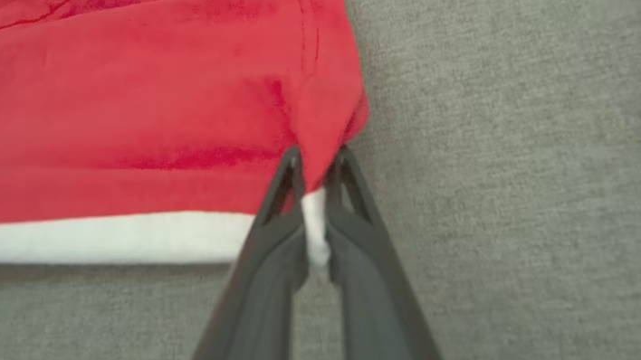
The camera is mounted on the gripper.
The surface at (605, 302) has a depth from the camera of 4 inches.
The surface at (129, 232) has a depth from the camera of 6 inches.
distance from the surface at (597, 316) to the surface at (240, 194) is roughly 4 inches
The depth of the surface at (157, 185) is 6 inches.
